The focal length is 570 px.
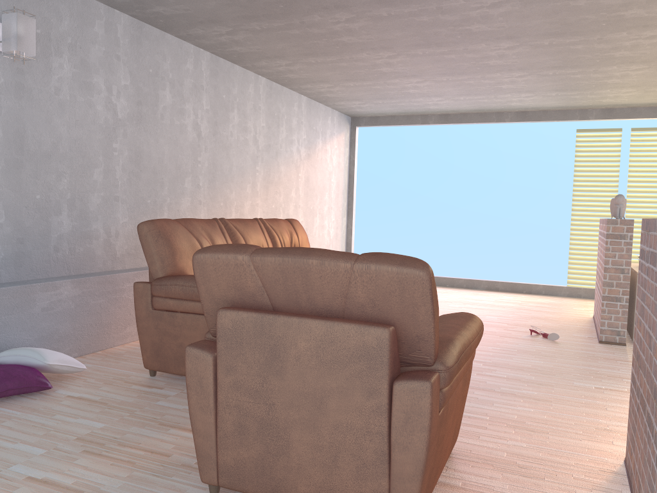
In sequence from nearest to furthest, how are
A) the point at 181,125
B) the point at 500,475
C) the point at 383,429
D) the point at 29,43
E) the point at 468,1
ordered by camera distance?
the point at 383,429 → the point at 500,475 → the point at 29,43 → the point at 468,1 → the point at 181,125

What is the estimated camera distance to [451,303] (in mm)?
6672

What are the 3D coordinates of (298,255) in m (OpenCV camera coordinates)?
(-0.09, 0.03, 1.81)

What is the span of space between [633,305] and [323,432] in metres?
4.10

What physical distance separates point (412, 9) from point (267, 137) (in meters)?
2.72

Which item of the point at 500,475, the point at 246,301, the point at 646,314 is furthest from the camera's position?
the point at 500,475

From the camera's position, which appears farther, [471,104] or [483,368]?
[471,104]

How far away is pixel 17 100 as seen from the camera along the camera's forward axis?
350cm

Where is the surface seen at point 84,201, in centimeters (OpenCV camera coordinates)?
(-173, -32, 403)

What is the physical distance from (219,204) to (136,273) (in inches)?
57.7

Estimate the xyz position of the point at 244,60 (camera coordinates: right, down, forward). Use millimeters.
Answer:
(-811, -1806, 5514)

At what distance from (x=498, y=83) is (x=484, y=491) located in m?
4.93

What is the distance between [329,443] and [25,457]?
1.35m

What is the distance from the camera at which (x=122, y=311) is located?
13.8 feet

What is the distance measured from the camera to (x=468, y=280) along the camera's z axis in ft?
26.5

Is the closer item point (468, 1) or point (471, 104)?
point (468, 1)

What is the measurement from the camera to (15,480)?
6.97 ft

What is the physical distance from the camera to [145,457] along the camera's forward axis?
236cm

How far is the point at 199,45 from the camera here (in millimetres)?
5059

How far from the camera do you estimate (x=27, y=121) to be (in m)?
3.58

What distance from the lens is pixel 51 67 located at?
372cm

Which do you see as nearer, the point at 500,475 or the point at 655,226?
the point at 655,226

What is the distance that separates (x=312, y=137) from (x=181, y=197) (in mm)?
2820
